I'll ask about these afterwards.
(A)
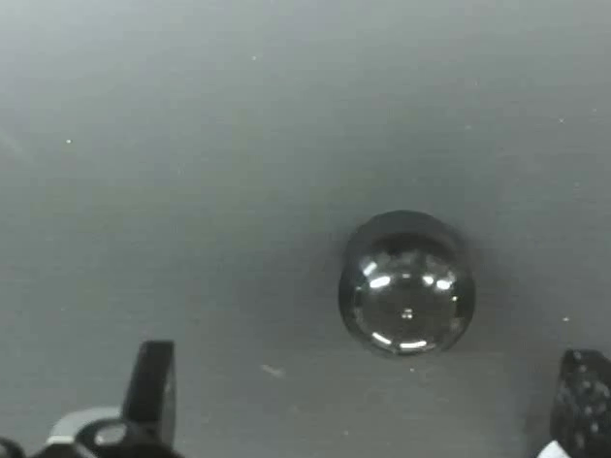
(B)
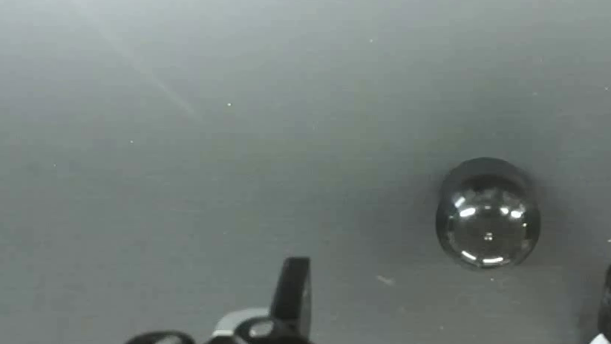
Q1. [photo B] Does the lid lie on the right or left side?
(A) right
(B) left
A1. (A)

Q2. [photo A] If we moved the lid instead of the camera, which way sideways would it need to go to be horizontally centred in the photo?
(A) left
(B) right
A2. (A)

